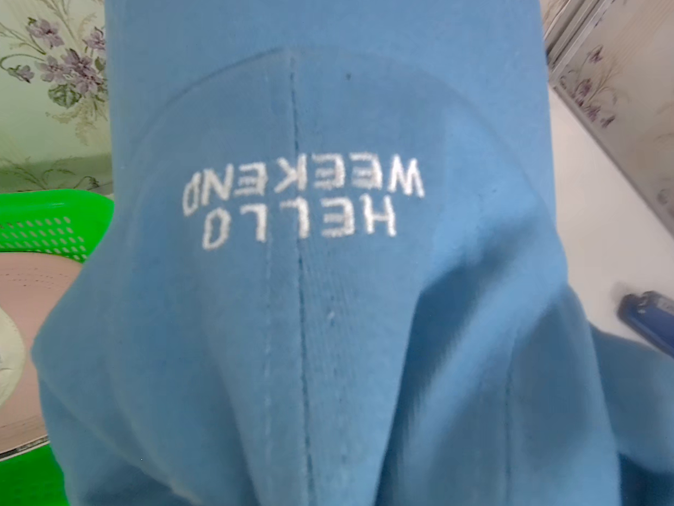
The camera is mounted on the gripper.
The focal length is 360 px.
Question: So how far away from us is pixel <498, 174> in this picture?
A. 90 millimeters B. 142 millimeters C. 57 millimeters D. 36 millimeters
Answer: A

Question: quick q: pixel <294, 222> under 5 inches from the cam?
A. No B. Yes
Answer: B

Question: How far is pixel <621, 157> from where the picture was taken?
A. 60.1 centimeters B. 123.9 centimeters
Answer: A

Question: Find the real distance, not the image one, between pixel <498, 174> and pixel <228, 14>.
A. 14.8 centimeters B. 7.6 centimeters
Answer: B

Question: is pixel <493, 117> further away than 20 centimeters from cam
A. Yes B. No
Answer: B

